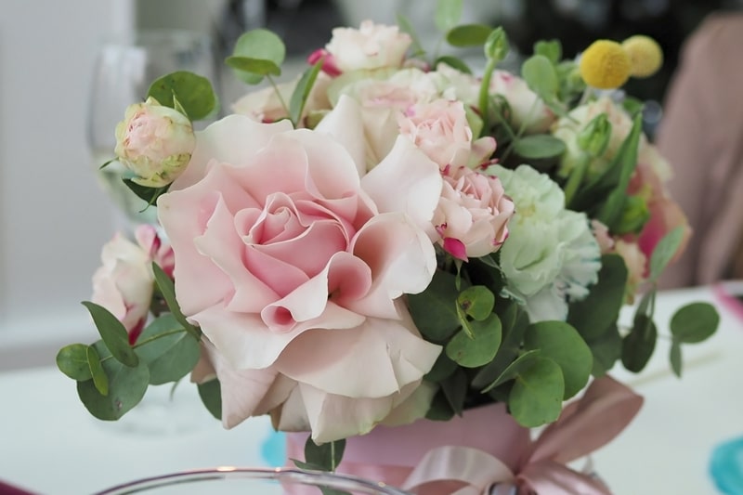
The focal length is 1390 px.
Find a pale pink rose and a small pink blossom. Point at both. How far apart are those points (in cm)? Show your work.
Pale pink rose: at (303, 268), depth ≈ 53.0 cm
Small pink blossom: at (130, 277), depth ≈ 58.3 cm
Offset across the image ≈ 7.5 cm
Depth offset = 58.3 − 53.0 = 5.3 cm
Straight-line distance = √(offset across the image² + depth offset²) = √(7.5² + 5.3²) = 9.2 cm
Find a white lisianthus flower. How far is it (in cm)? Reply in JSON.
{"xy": [544, 245], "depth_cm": 56.0}
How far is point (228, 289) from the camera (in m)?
0.529
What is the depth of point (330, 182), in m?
0.540
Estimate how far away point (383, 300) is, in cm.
52.2
